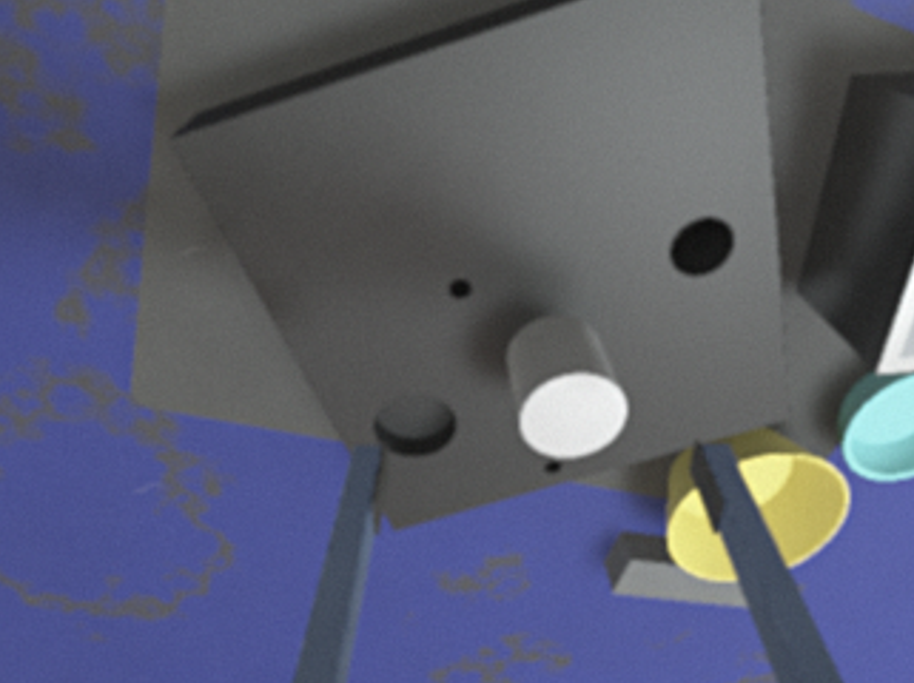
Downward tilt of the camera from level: 56 degrees
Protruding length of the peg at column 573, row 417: 1.2 inches
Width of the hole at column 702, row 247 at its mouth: 0.8 inches
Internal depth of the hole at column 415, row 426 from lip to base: 0.4 inches
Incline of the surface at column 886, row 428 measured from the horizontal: 1 degree
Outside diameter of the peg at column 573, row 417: 1.2 inches
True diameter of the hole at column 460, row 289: 0.3 inches
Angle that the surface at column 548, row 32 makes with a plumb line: 90 degrees
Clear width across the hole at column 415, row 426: 1.1 inches
